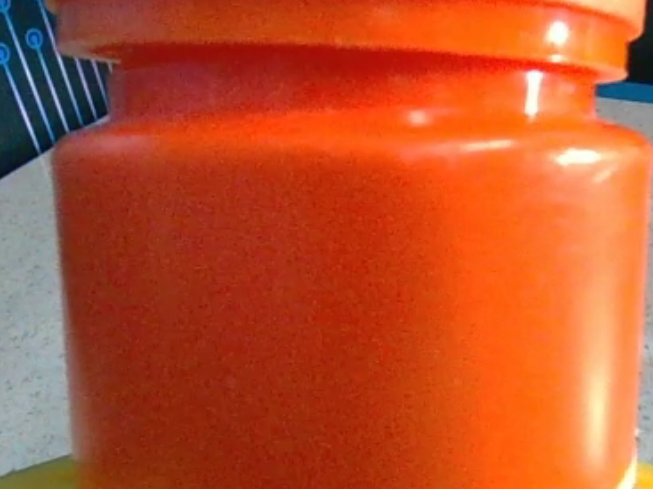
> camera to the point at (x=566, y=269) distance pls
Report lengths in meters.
Roughly 0.048 m.
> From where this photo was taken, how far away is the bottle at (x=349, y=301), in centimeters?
Roughly 4.5 cm.
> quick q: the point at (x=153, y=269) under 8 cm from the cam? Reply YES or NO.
YES.
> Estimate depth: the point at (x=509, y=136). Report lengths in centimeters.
Roughly 4.6 cm.
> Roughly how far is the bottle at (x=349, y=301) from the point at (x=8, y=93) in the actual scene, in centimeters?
Roughly 63.9 cm.
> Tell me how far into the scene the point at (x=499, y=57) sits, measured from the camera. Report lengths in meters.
Roughly 0.047 m.
